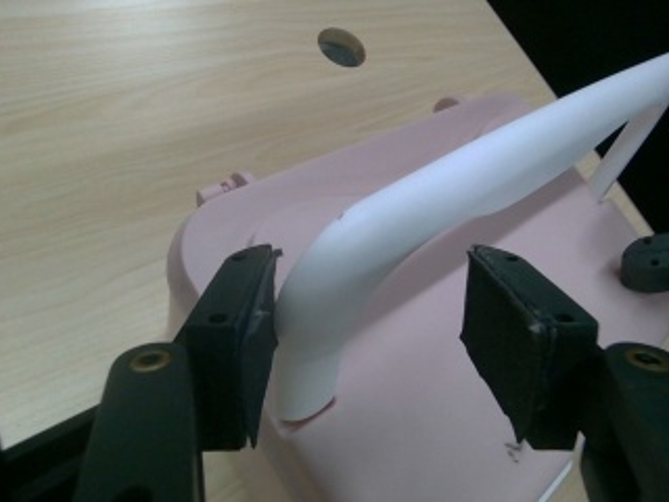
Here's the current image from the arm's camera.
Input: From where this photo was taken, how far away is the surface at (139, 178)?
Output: about 30.9 cm
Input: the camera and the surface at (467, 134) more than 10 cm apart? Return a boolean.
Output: true
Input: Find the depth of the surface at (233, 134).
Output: about 35.2 cm
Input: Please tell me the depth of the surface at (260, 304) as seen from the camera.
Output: about 8.6 cm
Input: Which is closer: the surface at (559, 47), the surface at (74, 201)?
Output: the surface at (74, 201)
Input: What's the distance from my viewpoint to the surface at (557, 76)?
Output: about 59.6 cm
